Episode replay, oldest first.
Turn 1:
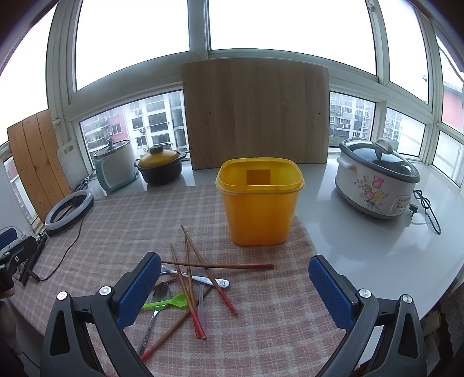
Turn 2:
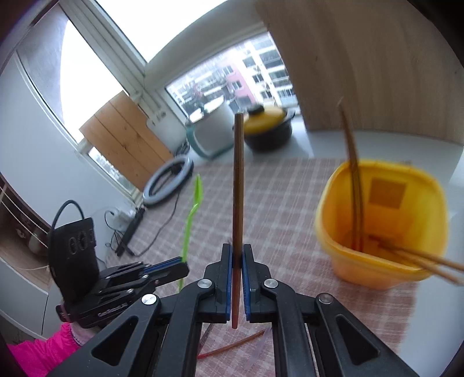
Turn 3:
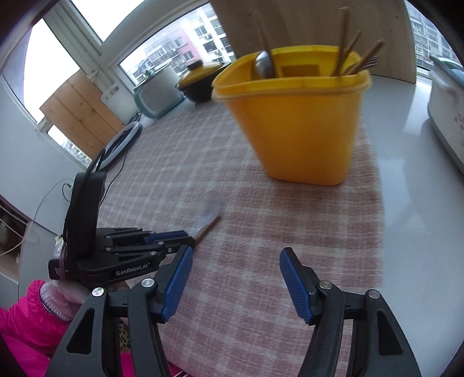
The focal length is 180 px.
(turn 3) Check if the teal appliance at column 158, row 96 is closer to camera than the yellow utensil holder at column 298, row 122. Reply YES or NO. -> NO
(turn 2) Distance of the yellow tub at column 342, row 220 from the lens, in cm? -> about 21.3 centimetres
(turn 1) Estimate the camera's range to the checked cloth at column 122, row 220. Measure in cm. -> about 42.7 centimetres
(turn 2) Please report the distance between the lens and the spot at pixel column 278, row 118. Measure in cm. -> about 42.1 centimetres
